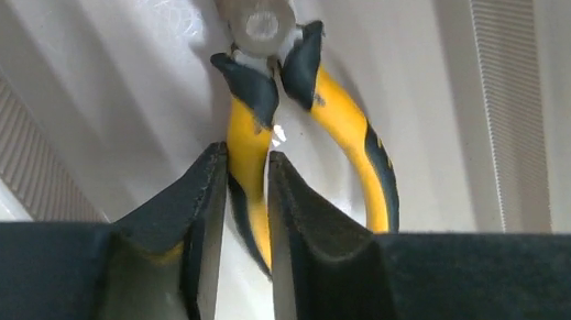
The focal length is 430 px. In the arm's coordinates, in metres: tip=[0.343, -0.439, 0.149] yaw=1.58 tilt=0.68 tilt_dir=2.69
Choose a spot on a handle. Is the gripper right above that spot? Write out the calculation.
Handle: at (308, 83)
Going straight down, the gripper lands at: (245, 156)
Offset right in the picture ≈ 0.011 m
Offset up in the picture ≈ 0.030 m
Picture right, in the arm's axes = (cos(yaw), sin(yaw)) = (cos(1.58), sin(1.58)) = (-0.009, 1.000)
Picture up, in the arm's axes = (-sin(yaw), cos(yaw)) = (-1.000, -0.009)
Move = offset right × picture right + offset up × picture up = 0.011 × (-0.009, 1.000) + 0.030 × (-1.000, -0.009) = (-0.030, 0.011) m
Goal = tip + move = (0.343, -0.439) + (-0.030, 0.011) = (0.313, -0.428) m
Length of the move = √((-0.030)² + 0.011²) = 0.032 m
Lined up (within 0.02 m)? 0.032 ≥ 0.02, so no
